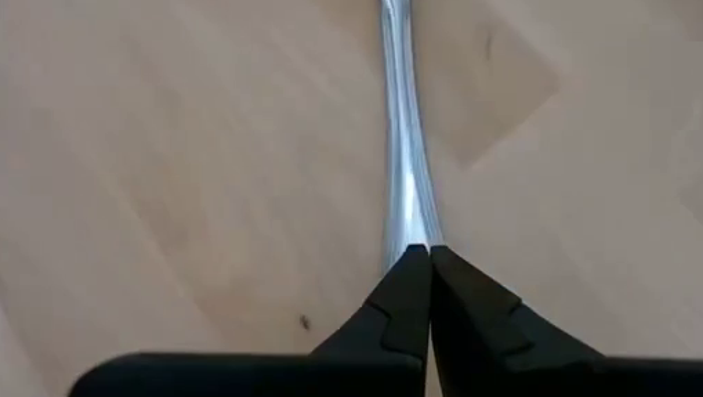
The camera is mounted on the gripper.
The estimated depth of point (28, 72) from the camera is 0.169 m.
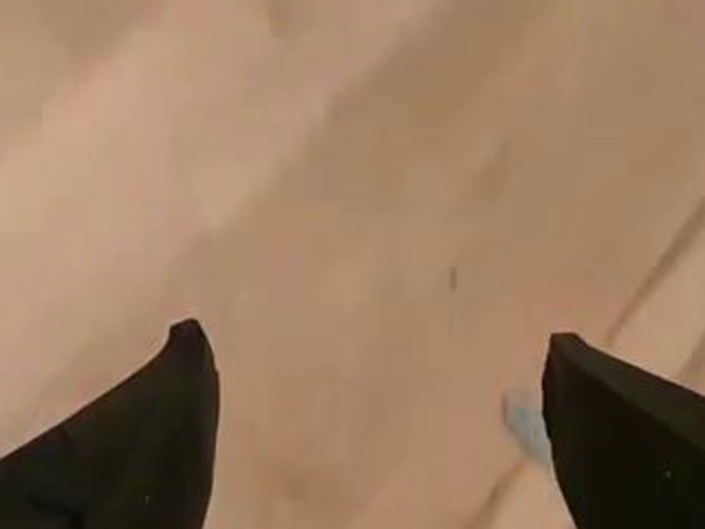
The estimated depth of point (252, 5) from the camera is 0.360 m.
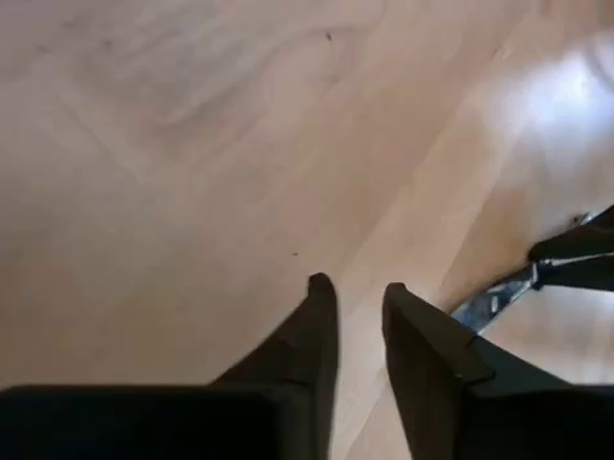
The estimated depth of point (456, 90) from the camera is 0.175 m.
